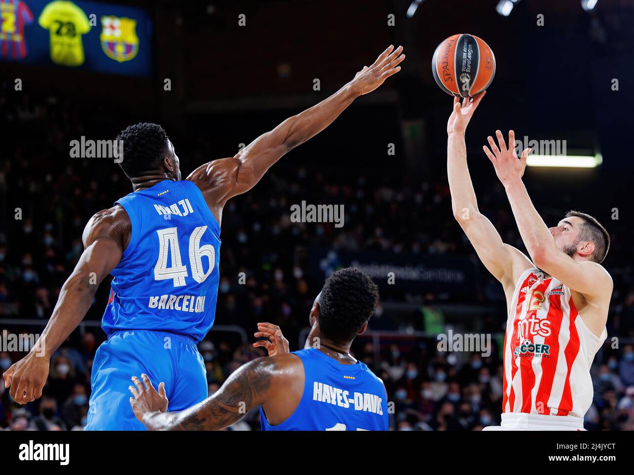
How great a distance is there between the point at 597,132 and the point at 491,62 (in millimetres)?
13818

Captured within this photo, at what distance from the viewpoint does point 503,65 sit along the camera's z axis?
19.1 m

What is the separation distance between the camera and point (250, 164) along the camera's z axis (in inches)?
161

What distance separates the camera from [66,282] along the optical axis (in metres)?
3.32

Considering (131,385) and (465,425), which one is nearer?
(131,385)

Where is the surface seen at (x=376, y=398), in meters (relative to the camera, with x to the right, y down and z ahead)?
(0.23, 0.63, 3.02)

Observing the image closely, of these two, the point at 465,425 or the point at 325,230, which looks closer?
the point at 465,425

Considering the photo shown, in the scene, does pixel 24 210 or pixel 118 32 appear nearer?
pixel 24 210

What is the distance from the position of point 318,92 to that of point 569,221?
53.8 ft

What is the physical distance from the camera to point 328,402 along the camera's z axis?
2.86 m

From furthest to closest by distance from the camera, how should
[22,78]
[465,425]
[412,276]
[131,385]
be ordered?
[22,78] > [412,276] > [465,425] > [131,385]

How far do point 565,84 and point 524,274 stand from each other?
1535 centimetres

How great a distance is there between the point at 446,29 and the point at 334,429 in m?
18.1

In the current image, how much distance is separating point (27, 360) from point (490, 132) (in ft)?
54.4

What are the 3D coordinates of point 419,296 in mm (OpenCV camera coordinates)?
(1988, 1148, 14820)

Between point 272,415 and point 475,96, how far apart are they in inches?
122

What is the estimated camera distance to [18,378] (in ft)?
10.1

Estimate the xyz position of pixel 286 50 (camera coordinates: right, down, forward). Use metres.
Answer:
(-0.80, -4.91, 20.17)

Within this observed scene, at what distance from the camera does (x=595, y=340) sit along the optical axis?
378 centimetres

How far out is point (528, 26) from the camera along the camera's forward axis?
18.6 meters

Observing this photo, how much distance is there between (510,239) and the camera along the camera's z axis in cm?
1615

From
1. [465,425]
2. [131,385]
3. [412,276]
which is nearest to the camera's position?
[131,385]

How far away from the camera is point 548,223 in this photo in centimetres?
1631
